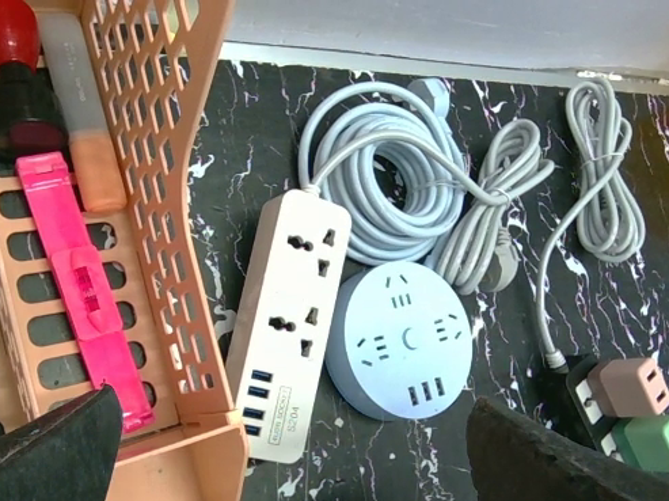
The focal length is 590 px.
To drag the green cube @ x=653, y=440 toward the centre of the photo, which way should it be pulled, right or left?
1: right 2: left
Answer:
2: left
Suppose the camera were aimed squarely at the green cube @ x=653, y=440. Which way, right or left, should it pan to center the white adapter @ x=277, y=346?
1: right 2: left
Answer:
2: left
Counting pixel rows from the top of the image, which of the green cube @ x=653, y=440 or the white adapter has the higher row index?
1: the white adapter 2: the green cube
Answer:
2: the green cube
